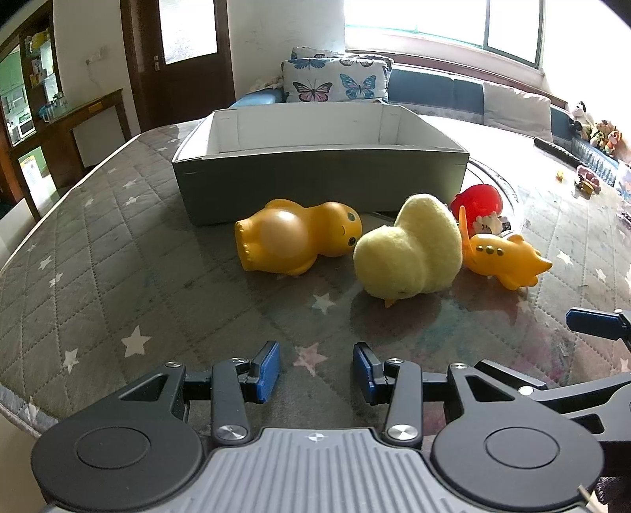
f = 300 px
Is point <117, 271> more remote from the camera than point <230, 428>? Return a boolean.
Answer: True
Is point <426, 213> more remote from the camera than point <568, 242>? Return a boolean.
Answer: False
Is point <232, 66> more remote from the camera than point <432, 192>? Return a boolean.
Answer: True
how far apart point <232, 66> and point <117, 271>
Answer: ~2.024 meters
